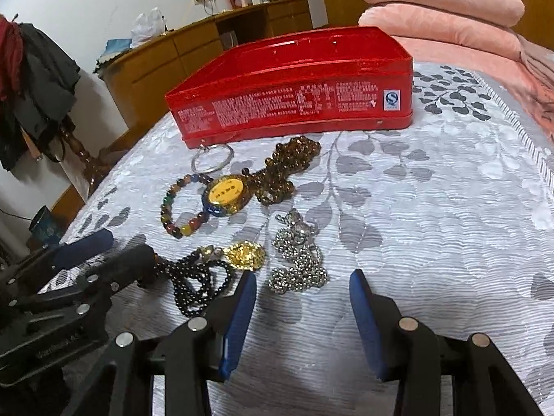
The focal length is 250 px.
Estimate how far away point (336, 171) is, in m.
0.190
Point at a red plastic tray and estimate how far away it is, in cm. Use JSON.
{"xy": [333, 79], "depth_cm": 18.9}
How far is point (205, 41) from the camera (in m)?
1.360
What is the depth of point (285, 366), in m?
0.105
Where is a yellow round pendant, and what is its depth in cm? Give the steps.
Position in the image: (225, 191)
Endpoints: (208, 200), (243, 182)
Size in pixels = sqrt((243 - 208)**2 + (200 - 182)**2) = 39 px
Physical size ~ 2.9 cm
Depth = focal length * physical size / size in pixels = 250 * 2.9 / 39 = 18.6 cm
